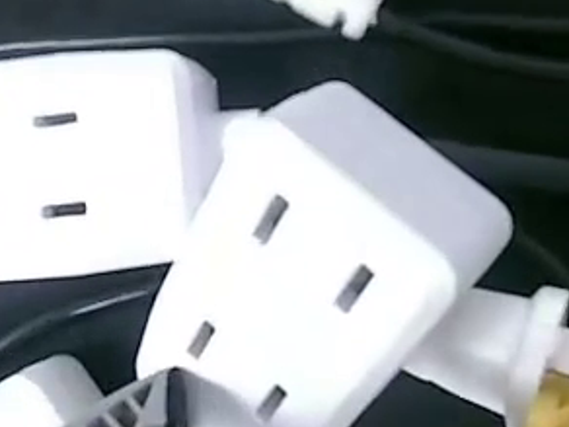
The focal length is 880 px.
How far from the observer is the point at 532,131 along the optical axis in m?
0.119

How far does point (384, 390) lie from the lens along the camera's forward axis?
0.126 meters

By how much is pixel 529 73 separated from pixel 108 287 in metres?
0.065

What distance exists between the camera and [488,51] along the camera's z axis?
11.7 cm

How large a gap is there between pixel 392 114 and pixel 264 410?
0.043m

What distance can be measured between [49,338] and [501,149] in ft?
0.232

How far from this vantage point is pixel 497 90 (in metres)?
0.118

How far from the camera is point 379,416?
126 millimetres

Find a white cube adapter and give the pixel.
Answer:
(330, 283)

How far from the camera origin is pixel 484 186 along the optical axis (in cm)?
12.1

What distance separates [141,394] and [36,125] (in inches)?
1.45

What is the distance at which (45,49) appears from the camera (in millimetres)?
125

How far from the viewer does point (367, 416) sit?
12.7cm

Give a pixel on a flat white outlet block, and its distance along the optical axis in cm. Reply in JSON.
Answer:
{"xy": [30, 164], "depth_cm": 11.3}

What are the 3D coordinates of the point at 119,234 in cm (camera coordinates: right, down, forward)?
(-2.1, 0.3, 11.3)

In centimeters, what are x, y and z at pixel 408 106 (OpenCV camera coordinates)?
(1.6, -1.4, 12.0)
